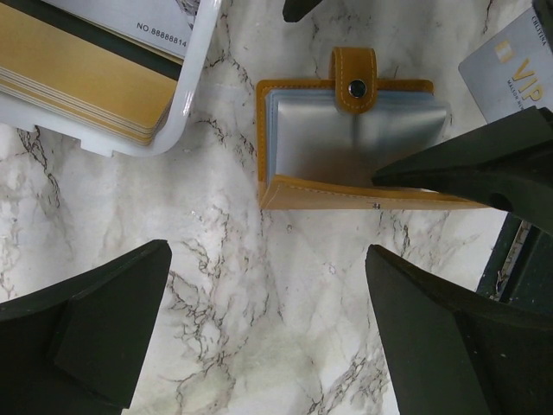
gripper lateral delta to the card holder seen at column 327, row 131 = Right 32 millimetres.
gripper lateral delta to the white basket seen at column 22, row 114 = Left 106 millimetres.
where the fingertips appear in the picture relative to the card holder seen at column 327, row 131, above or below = Below.
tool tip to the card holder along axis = 68 millimetres.
